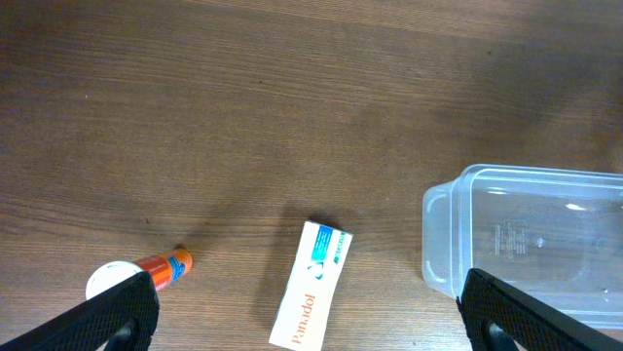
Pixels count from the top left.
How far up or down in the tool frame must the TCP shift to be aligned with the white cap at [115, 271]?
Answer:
6.4 cm down
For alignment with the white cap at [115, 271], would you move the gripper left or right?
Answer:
left
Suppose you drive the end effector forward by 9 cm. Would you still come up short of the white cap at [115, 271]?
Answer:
no
